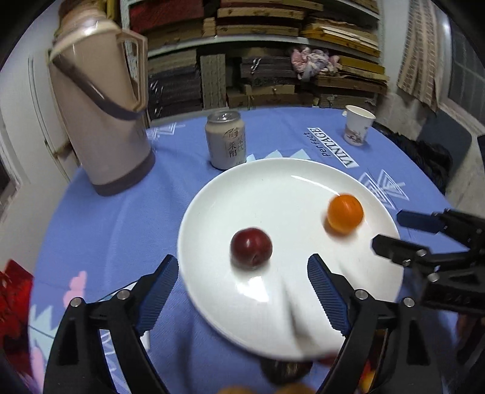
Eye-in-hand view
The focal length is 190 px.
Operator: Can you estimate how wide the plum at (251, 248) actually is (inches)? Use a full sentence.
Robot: Side to side, the width of the plum at (251, 248) is about 1.5 in.
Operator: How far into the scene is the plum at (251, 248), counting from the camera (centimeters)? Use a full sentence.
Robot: Relative to the camera, the plum at (251, 248) sits at a depth of 16.1 cm.
